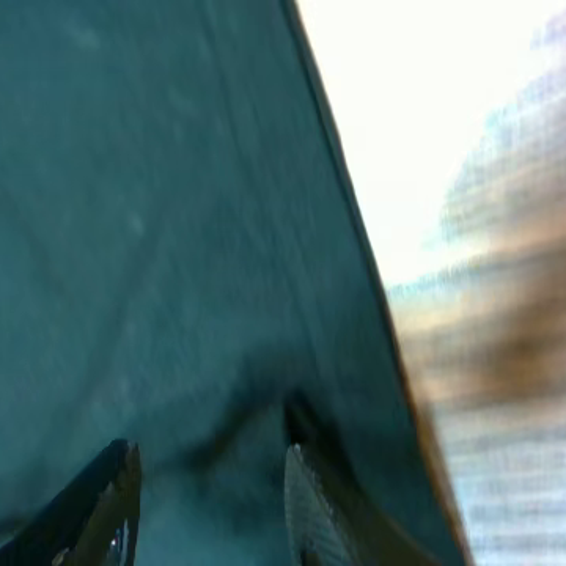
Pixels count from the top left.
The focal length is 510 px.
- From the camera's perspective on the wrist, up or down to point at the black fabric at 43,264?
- Up.
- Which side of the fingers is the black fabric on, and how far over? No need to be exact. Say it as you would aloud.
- Five centimetres to the left.
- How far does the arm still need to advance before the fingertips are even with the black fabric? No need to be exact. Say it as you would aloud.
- Seven centimetres.
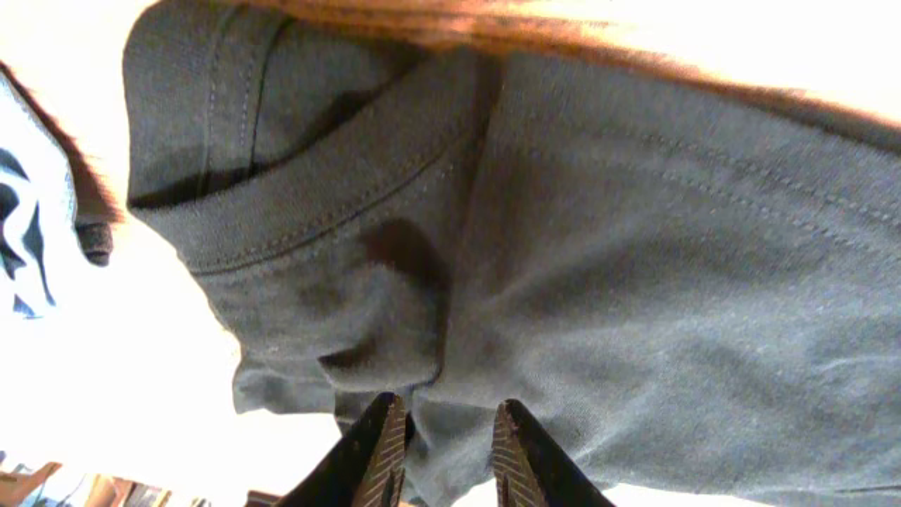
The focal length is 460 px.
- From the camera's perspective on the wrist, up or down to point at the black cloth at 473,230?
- Up.
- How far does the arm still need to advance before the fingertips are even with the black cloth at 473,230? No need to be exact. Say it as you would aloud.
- Five centimetres.
